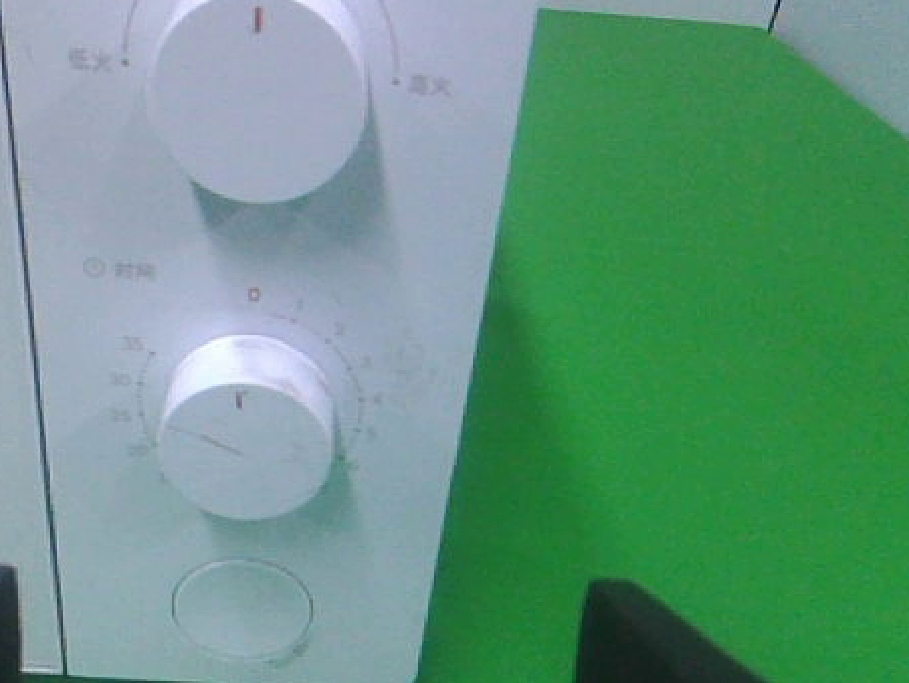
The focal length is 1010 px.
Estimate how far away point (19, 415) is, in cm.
22.0
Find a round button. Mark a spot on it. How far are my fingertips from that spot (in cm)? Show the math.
Where the fingertips would meet: pixel (311, 642), depth ≈ 12.0 cm
Round button: pixel (245, 611), depth ≈ 25.2 cm
Ahead = object depth − fingertip depth = 25.2 − 12.0 = 13.2 cm
Right of the fingertips ≈ -1.6 cm
Down from the fingertips ≈ 2.7 cm
Straight-line distance = √(ahead² + right² + down²) = √(13.2² + (-1.6)² + 2.7²) = 13.6 cm
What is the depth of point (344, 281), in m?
0.202
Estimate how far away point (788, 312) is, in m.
0.499
